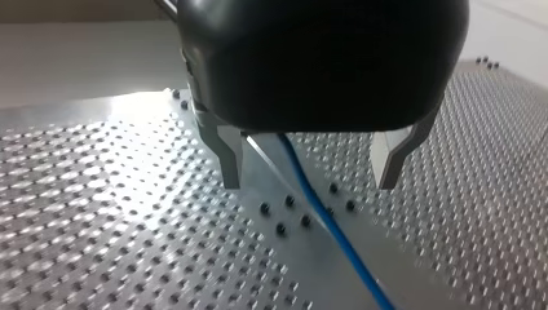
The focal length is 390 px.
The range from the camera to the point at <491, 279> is 14.7 inches.
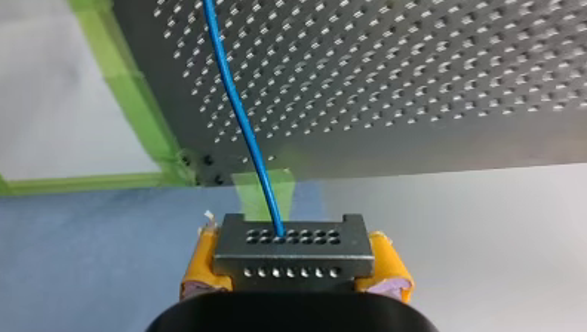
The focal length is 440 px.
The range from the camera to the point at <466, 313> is 30.5 inches.
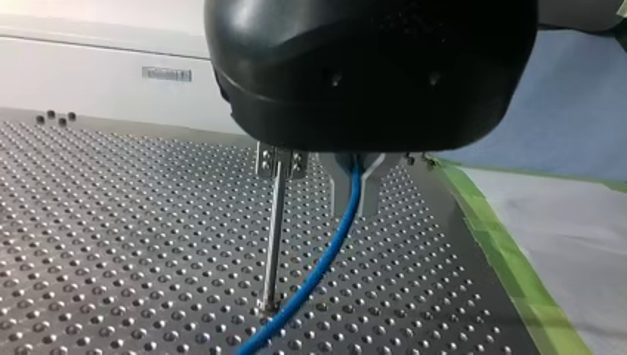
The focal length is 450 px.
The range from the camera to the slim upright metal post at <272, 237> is 12.0 inches.
